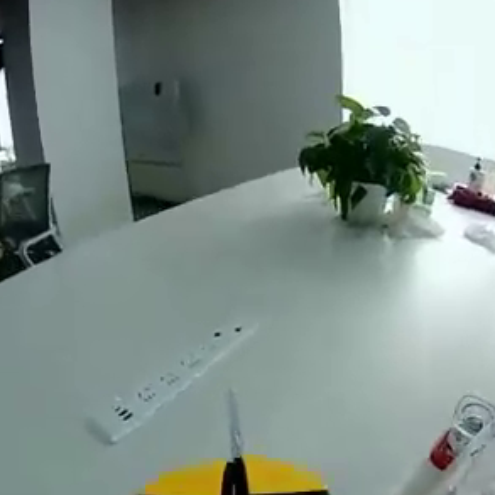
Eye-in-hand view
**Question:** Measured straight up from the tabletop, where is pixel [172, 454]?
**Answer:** Its height is 0 cm.

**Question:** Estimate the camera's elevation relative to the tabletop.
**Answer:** It's 35 cm up.

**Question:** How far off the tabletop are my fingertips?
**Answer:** The tips are 24 cm up.

